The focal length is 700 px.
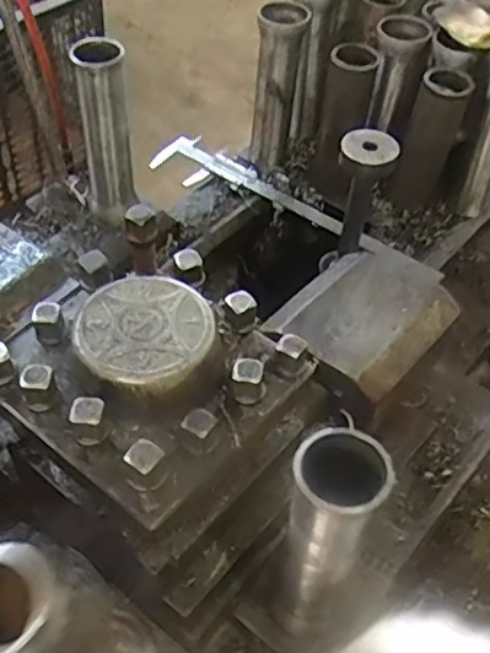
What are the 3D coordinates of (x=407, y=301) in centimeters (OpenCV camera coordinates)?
(13.3, -2.0, 58.4)

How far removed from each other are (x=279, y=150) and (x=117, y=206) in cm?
22.7

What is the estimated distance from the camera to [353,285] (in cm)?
60.4

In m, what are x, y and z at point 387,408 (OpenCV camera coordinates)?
(0.131, 0.076, 0.645)

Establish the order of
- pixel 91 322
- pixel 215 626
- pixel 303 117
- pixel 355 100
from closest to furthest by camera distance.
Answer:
pixel 91 322 < pixel 215 626 < pixel 355 100 < pixel 303 117

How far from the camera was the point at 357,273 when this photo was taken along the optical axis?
0.615 metres

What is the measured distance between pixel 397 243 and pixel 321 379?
32.0 centimetres

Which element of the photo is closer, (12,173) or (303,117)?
(303,117)

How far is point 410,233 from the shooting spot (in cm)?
82.6

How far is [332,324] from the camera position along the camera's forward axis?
0.572 m

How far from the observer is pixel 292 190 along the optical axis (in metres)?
0.874

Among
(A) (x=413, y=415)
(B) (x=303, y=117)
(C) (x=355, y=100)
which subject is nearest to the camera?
(A) (x=413, y=415)

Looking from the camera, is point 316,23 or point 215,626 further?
point 316,23

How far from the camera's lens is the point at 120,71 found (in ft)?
2.165

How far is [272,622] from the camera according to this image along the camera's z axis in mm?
484

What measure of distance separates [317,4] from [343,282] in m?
0.388

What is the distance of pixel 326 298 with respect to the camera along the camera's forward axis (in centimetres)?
59.2

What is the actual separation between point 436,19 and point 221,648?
2.197 ft

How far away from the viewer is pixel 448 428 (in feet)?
2.058

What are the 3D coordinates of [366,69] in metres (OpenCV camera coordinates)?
(0.127, -0.270, 0.767)

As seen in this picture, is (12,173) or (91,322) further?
(12,173)

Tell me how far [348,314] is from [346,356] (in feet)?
0.158

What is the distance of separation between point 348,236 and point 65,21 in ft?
4.163
